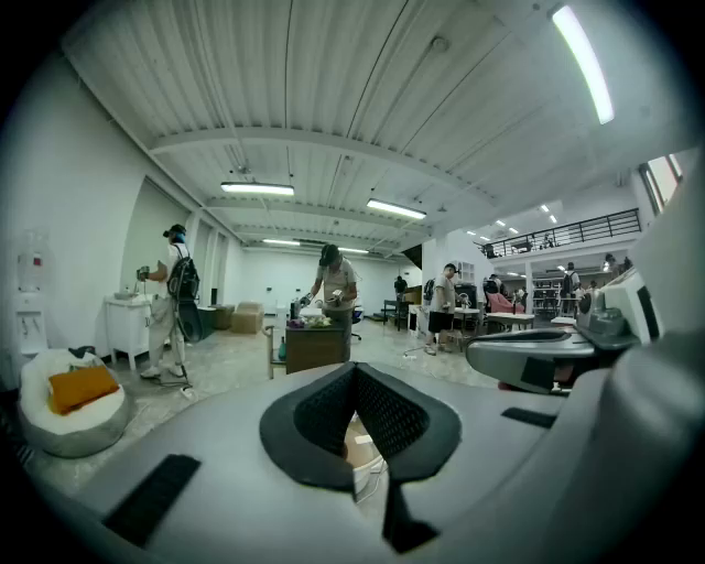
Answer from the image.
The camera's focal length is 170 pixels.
Q: Please compute the straight-line distance between the spot at (248, 344) and the wooden cart seen at (313, 344). Tell me briefly.
A: I'd say 2.10 meters.
Q: Which one is more distant from the lens: the wooden cart seen at (313, 344) or the spot at (303, 263)? Tell me briefly.
A: The spot at (303, 263).
Q: How far does the spot at (229, 313) lie from the point of view of this shot? Tell me briefly.
A: Approximately 3.24 meters.
Q: Tell me the distance from the viewpoint to the spot at (419, 325). Tell me briefly.
A: The spot at (419, 325) sits about 3.70 meters away.
